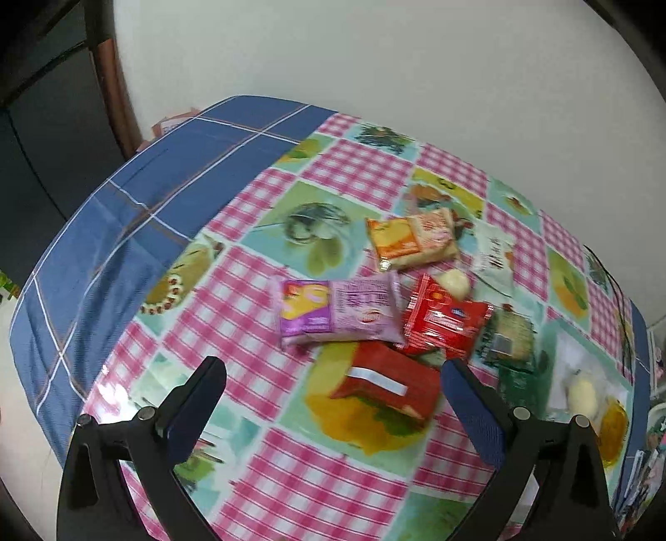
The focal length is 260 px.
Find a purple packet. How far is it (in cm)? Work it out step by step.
Position in the image: (357, 308)
Edges: (276, 316), (398, 307)
Size in the image = sqrt((398 - 276)^2 + (316 - 307)^2) = 122 px
Physical size: about 9.7 cm
Depth = focal length * physical size / size in the image = 260 * 9.7 / 122 = 20.7 cm
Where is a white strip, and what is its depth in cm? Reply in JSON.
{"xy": [380, 380], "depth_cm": 17.5}
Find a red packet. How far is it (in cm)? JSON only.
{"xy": [438, 320], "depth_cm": 18.7}
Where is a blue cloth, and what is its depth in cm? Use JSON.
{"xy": [151, 220], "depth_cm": 25.6}
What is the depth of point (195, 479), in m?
0.140
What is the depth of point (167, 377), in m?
0.179
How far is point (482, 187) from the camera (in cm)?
33.5
